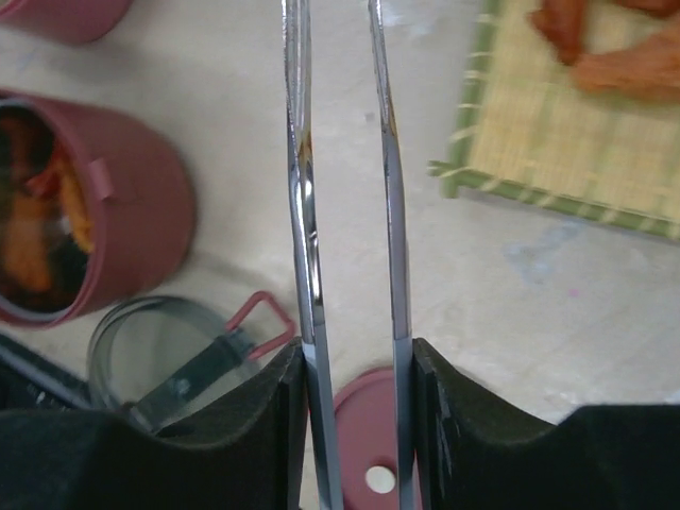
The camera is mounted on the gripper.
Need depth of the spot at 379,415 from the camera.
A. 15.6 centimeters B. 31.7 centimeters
B
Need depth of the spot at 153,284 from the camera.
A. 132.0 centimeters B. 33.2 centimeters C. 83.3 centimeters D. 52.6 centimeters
B
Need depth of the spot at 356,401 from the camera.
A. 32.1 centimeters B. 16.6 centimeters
A
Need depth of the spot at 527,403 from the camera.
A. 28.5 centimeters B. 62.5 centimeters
A
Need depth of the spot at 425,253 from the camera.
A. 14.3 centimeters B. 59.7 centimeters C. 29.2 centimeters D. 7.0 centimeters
C
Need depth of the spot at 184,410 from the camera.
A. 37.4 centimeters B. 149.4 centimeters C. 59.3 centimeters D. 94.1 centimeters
A
